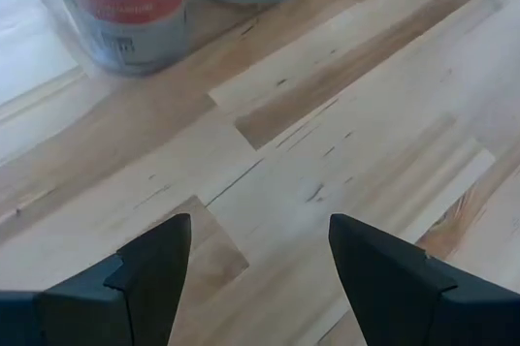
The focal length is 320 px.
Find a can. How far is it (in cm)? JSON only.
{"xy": [133, 27], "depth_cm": 14.9}
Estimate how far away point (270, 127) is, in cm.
17.3
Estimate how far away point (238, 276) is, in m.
0.146
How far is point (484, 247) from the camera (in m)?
0.162
